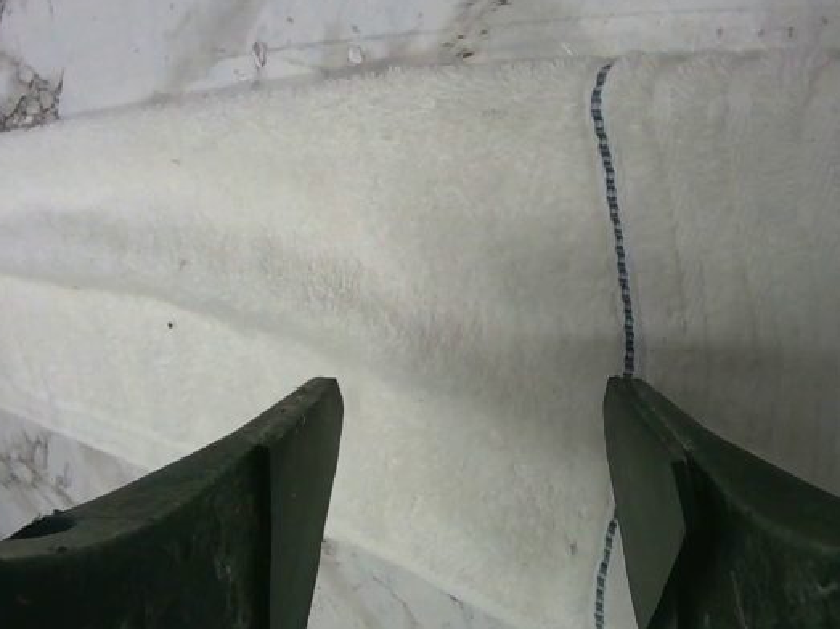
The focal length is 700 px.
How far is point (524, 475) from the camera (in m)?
0.187
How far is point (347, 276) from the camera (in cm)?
20.5
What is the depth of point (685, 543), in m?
0.090
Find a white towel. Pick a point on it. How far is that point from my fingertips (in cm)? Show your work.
Where the fingertips would meet: at (474, 389), depth ≈ 14.9 cm
White towel: at (172, 257), depth ≈ 25.7 cm
Forward = object depth - fingertip depth = 25.7 - 14.9 = 10.8 cm
Right of the fingertips ≈ -11.7 cm
Down from the fingertips ≈ -3.5 cm
Straight-line distance = sqrt(forward^2 + right^2 + down^2) = sqrt(10.8^2 + (-11.7)^2 + (-3.5)^2) = 16.3 cm
